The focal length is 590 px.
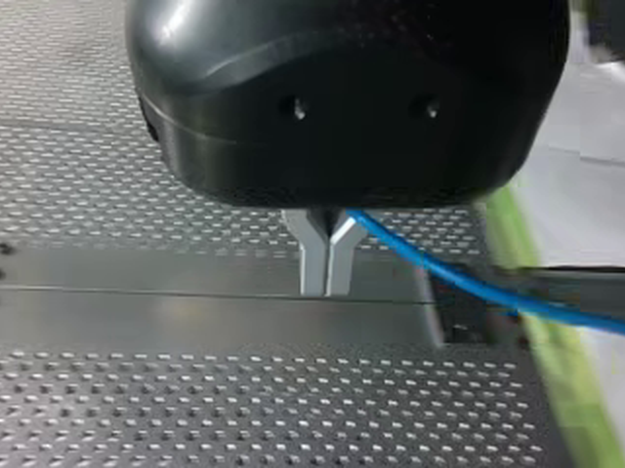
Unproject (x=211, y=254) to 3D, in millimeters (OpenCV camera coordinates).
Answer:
(-101, 21, 593)

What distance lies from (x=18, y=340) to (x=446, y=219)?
45.7 centimetres

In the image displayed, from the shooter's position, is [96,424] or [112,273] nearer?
[96,424]

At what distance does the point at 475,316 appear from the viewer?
1.942 ft

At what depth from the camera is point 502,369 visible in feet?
1.835

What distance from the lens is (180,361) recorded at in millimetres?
507

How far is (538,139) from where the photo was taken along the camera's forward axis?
82.2 cm

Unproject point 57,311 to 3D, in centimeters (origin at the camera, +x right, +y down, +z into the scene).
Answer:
(-22.8, 6.9, 52.0)

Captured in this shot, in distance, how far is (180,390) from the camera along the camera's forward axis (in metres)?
0.490

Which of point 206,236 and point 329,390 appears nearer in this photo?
point 329,390

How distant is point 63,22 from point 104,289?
1.559 feet

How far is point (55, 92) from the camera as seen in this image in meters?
0.723

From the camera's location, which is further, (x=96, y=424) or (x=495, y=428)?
(x=495, y=428)

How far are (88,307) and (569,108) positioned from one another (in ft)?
2.403

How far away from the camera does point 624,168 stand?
0.810m

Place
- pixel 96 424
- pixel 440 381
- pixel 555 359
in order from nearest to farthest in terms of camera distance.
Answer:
1. pixel 96 424
2. pixel 440 381
3. pixel 555 359

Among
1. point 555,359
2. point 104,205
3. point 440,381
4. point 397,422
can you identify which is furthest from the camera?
point 104,205

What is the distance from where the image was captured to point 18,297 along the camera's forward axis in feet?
1.716

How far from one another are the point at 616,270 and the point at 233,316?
1.409 ft

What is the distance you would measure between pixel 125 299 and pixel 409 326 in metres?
0.269

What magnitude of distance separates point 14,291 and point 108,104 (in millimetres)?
290

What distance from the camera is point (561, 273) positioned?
2.167 feet

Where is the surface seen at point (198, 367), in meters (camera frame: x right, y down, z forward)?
(-0.099, 0.116, 0.508)
